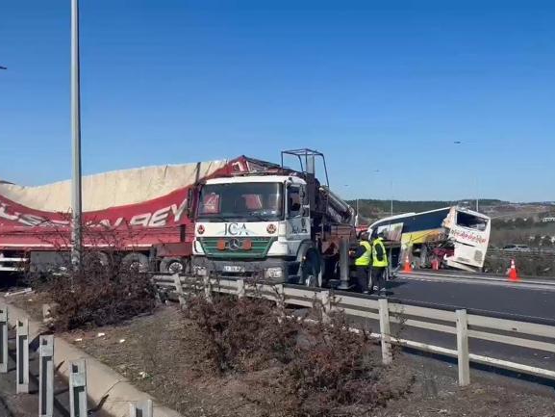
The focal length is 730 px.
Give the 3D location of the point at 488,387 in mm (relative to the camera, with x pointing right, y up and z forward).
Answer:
(1963, -1669, 6846)

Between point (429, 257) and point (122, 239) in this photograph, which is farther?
point (429, 257)

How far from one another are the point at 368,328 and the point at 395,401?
1190 mm

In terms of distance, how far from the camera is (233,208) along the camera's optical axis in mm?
15221

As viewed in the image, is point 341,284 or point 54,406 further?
point 341,284

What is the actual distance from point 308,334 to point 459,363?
1.49 metres

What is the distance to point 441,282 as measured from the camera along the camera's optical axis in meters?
26.9

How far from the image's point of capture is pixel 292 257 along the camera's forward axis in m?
15.0

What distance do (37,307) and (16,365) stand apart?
6.27 m

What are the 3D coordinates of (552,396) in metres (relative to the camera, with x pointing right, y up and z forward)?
(2.43, -1.66, 6.50)

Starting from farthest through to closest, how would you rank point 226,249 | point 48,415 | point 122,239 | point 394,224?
point 394,224
point 122,239
point 226,249
point 48,415

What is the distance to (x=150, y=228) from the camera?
62.7ft

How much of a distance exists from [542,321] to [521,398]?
0.71 metres

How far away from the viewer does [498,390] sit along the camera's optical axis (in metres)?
6.69

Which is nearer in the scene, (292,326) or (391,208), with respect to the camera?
(292,326)

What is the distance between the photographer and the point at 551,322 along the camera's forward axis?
6481 millimetres

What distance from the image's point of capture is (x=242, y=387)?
736 centimetres

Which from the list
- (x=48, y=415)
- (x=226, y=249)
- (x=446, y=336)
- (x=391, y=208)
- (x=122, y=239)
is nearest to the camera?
(x=48, y=415)

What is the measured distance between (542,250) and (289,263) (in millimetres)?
27981

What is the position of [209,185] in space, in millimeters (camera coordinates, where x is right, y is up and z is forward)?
(-1470, 497, 15610)

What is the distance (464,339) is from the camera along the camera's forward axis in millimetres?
7091

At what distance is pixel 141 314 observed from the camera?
12.8m

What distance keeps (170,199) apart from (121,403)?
1185 centimetres
